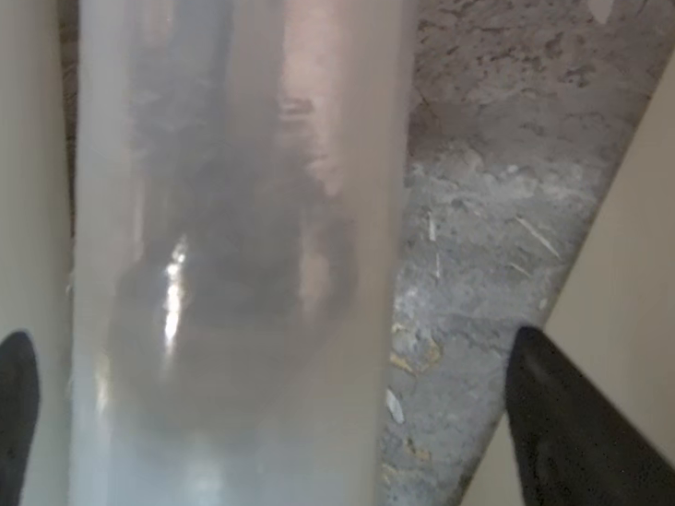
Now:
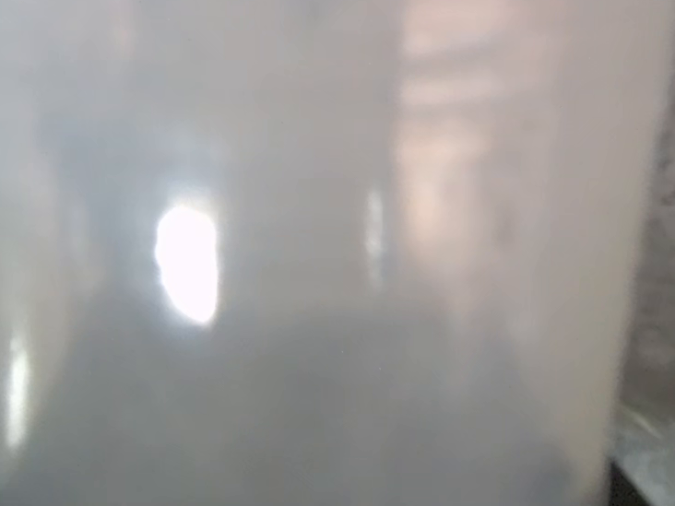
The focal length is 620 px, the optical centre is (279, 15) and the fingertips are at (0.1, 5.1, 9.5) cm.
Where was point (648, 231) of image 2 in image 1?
[549, 100]
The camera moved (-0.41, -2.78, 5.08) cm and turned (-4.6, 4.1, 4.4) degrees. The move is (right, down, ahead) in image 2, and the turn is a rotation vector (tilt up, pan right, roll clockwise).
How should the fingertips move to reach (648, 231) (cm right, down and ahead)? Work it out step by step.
Same point in image 1: (549, 100)
Lens distortion: small
Corrected for the turn = (549, 100) rotated by (4.6, -4.1, -4.4) degrees = (500, 30)
Disparity in y = 30 - 231 = -201 px
Pixels from centre = 30 - 15 = 15 px
Depth = (focal length * move down - pixels from centre * move ahead) / disparity = (620 * (-2.78) - 15 * 5.08) / (-201) = (-1723.6 - 76.2) / (-201) = -1799.8 / (-201) = 9.0 cm
Right of the camera ≈ 5.4 cm
Down from the camera ≈ 2.9 cm
From the fingertips = (right, down, depth) - fingertips = (5.4, 2.9, 9.0) - (0.1, 5.1, 9.5) = (5.3, -2.2, -0.5) cm
Between the fingers? no
